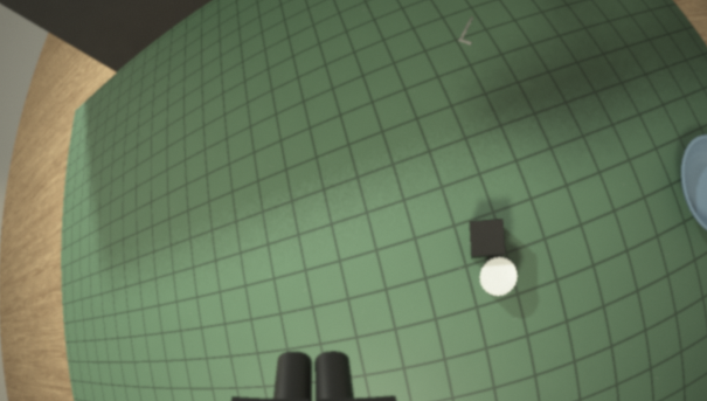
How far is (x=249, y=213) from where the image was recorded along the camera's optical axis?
37.7cm

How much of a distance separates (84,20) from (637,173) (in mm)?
1070

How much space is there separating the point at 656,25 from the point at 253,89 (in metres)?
0.515

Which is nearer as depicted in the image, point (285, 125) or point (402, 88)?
point (402, 88)

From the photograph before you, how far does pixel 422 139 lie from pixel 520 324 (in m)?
0.192

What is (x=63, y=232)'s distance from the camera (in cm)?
52.5

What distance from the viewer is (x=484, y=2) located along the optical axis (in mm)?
342

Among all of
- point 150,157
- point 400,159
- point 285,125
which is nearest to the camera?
point 400,159

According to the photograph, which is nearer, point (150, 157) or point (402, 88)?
point (402, 88)

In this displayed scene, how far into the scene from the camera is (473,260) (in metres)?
0.290

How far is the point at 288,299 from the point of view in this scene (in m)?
0.338

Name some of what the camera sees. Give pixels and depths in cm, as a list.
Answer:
- cap [498,276]: 26.2 cm
- block [486,239]: 26.5 cm
- hex key [465,32]: 34.0 cm
- bowl [705,188]: 21.8 cm

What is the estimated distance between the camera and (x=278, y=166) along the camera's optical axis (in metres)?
0.379

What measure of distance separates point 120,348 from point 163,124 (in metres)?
0.351

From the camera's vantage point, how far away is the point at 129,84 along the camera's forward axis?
21.48 inches

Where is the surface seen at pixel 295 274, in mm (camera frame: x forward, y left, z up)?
(342, 58, -74)

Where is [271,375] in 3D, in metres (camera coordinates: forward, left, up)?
(0.323, 0.081, -0.182)

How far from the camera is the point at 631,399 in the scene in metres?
0.208
